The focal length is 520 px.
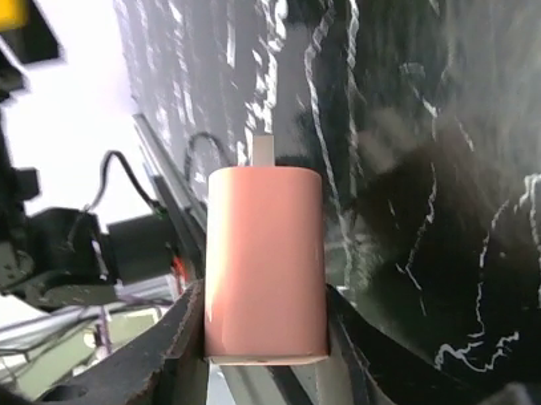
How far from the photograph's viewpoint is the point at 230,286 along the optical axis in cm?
11.1

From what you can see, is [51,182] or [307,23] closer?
[307,23]

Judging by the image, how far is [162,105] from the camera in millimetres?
432

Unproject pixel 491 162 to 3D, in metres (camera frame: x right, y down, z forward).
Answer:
(0.035, -0.006, 0.083)

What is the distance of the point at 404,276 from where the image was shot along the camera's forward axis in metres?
0.118

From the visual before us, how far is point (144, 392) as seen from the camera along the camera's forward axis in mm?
73

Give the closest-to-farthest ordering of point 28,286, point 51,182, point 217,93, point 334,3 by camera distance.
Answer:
point 334,3
point 217,93
point 28,286
point 51,182

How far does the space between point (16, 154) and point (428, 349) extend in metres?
0.720

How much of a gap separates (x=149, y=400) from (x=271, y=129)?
0.401 feet

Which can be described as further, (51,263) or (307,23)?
(51,263)

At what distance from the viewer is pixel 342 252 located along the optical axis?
14.9 cm

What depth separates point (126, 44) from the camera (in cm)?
60.5

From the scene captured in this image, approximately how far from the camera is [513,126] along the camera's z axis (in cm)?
7.7

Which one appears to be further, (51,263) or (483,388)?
(51,263)

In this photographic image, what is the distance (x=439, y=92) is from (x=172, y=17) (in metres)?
0.251

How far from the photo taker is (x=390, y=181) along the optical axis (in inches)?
4.51

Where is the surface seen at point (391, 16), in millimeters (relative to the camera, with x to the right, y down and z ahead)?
(23, -35, 100)

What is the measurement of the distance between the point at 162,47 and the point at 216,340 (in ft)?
0.983

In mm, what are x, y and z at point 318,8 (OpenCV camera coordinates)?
(12, -47, 128)

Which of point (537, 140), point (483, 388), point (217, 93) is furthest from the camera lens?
point (217, 93)

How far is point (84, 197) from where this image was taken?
769mm

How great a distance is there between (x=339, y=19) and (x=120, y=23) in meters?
0.553

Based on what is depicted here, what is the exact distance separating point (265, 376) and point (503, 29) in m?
0.251
